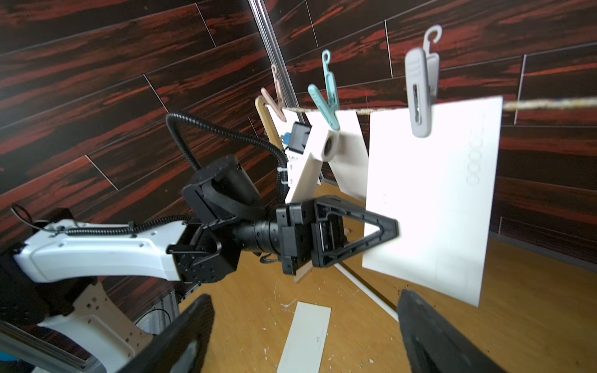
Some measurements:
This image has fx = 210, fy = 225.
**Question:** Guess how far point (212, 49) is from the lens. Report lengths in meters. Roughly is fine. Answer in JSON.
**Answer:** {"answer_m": 0.69}

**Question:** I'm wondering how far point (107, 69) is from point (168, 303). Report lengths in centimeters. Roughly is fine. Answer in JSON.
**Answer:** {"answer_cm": 70}

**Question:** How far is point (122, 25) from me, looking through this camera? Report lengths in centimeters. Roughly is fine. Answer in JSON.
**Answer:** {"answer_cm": 56}

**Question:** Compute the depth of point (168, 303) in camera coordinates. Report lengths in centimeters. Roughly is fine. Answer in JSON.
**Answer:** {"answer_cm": 73}

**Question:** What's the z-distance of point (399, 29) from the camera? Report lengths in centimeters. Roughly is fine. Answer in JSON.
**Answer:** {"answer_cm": 44}

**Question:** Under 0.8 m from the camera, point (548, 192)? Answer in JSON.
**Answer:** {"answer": true}

